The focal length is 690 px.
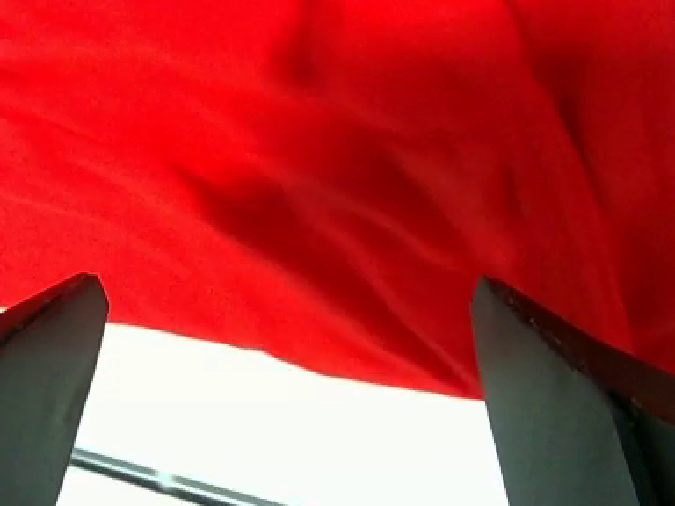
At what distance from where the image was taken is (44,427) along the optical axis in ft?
0.38

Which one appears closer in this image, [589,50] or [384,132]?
[589,50]

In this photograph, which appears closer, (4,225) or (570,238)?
(570,238)

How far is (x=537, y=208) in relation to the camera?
156 millimetres

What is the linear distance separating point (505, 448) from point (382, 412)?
10.8cm

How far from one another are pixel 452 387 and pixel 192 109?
10.5 centimetres

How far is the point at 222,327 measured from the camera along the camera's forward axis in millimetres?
226

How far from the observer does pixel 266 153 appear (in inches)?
7.06

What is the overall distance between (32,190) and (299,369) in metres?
0.11

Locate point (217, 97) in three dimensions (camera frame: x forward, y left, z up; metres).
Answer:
(0.173, 0.031, 0.040)

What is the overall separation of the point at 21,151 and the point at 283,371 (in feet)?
0.37

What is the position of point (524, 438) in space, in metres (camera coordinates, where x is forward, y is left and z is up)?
(0.117, -0.031, -0.031)

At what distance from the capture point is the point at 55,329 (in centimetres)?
12.0

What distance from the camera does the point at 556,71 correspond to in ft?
0.46

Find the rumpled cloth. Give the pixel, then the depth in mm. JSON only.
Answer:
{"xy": [282, 46], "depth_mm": 156}

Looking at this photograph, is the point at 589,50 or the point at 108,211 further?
the point at 108,211

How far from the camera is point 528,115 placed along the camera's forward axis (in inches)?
5.73

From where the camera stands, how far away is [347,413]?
0.794 ft
